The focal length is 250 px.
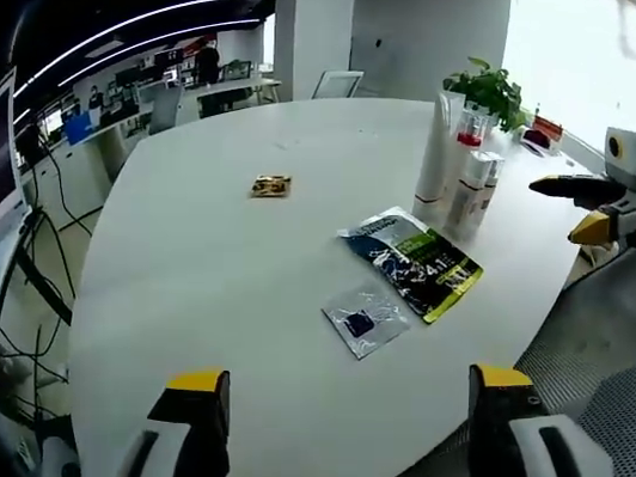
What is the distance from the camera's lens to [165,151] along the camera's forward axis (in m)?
0.63

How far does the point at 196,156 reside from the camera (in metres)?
0.57

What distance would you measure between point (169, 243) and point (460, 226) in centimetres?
40.6

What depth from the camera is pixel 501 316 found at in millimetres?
217

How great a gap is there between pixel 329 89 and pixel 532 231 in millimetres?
1231

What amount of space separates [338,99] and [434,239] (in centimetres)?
104.2

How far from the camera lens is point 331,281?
0.868 ft

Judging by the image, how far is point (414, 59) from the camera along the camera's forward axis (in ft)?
7.56

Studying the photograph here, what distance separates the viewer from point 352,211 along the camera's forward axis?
36.3cm

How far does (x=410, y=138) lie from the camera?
25.86 inches

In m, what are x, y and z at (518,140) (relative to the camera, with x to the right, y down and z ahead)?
(0.996, -0.528, 0.912)

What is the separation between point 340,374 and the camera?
0.19 m

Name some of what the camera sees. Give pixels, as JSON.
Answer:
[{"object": "small clear sachet", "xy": [365, 320]}]

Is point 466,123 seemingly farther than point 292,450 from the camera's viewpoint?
Yes

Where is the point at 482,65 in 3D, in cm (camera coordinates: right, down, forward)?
(69.5, -79.8, 74.3)

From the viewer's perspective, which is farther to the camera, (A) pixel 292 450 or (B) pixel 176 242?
(B) pixel 176 242

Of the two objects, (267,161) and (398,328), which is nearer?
(398,328)

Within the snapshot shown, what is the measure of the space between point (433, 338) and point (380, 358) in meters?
0.06
